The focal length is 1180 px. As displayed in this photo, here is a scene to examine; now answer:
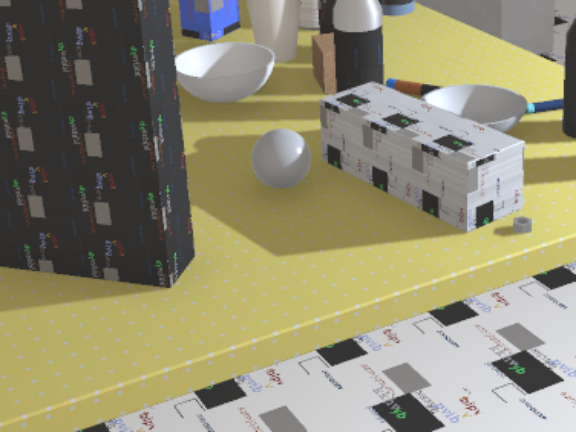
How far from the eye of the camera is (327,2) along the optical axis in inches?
57.49

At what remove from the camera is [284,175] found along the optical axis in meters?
1.158

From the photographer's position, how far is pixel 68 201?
1.020 meters

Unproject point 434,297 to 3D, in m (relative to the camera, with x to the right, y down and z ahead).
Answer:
(0.125, 0.070, 1.025)

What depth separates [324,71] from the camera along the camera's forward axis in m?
1.390

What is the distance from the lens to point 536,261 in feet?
3.496

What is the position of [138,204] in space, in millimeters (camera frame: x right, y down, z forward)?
(-126, -10, 998)

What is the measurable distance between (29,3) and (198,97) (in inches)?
18.31

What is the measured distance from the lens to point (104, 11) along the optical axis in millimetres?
921

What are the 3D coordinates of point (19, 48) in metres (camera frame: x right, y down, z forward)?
(-0.222, -0.138, 0.962)

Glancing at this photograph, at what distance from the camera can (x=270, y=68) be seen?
4.548ft

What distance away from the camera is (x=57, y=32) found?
3.096ft

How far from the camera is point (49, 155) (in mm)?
1003
